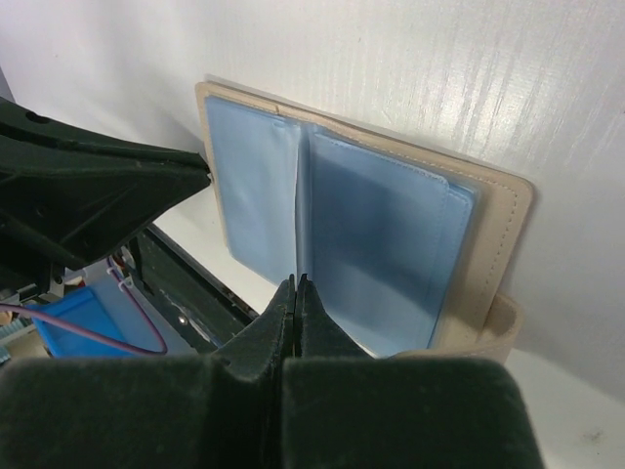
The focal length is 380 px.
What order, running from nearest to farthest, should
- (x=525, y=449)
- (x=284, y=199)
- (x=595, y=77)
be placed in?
(x=525, y=449), (x=595, y=77), (x=284, y=199)

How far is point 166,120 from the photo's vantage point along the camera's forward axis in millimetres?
241

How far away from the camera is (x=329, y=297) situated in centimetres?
18.5

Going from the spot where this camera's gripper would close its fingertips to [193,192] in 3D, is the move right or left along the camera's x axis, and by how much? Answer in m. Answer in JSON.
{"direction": "left", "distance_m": 0.062}

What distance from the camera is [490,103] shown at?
4.08 inches

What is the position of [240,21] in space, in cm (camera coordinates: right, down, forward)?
(-3.1, -8.9, 15.7)

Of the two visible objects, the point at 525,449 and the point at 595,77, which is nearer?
the point at 525,449

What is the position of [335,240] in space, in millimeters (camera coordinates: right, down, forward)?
(9, 2, 163)

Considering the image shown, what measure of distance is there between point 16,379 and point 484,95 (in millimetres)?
113

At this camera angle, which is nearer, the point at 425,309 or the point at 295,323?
the point at 295,323

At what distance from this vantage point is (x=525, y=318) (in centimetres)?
12.4

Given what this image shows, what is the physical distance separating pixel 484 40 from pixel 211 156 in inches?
5.87

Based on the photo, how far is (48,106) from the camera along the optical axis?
1.409 feet

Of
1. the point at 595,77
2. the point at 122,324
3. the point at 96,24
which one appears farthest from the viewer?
the point at 122,324

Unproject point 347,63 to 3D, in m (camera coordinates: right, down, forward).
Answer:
(0.011, -0.059, 0.130)

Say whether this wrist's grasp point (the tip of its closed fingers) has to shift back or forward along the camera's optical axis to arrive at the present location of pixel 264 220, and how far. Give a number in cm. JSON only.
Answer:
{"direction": "forward", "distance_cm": 4.4}

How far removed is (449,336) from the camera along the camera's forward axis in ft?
0.472

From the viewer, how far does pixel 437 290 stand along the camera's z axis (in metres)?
0.136

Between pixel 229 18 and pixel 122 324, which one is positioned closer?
pixel 229 18

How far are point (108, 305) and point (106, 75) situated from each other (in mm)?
570

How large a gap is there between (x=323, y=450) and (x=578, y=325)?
11.5 cm

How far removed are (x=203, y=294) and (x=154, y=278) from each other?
111 mm

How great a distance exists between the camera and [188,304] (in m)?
0.375

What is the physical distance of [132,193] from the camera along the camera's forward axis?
199 millimetres

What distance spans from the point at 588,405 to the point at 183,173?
0.651 ft

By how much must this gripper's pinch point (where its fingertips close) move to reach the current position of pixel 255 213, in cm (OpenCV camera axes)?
(-2.4, -3.1, 4.7)

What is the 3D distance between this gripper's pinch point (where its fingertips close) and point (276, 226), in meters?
0.047
